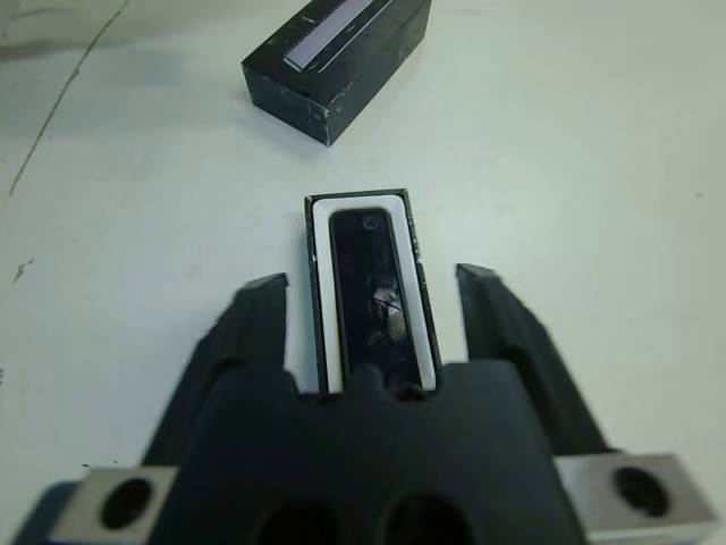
Let me check the distance from the box at column 320, row 288 to the spot at pixel column 693, row 60.
A. 20 centimeters
B. 33 centimeters
B
What's the z-distance of the box at column 320, row 288 from the camera?
A. 14 centimeters
B. 9 centimeters
A
Ranking the spot at pixel column 642, row 36 and the spot at pixel column 255, row 64 by distance from the camera, which comes out farther?
A. the spot at pixel column 255, row 64
B. the spot at pixel column 642, row 36
B
How distant is the spot at pixel column 669, row 348 from the spot at pixel column 657, row 169?
A. 39 centimeters
B. 11 centimeters
C. 21 centimeters
B
Which is at a greater distance from the camera, the spot at pixel column 693, row 60 or the spot at pixel column 657, row 169?
A. the spot at pixel column 657, row 169
B. the spot at pixel column 693, row 60
B
What depth does the camera see the spot at pixel column 352, row 94 at?
A. 53 centimeters
B. 37 centimeters
C. 18 centimeters
D. 26 centimeters
C
So how far away from us is the spot at pixel column 125, row 215 in this picture?
A. 31 centimeters
B. 17 centimeters
B
How far away from the viewer does the spot at pixel column 669, row 348 sit?
A. 25 centimeters
B. 17 centimeters
B
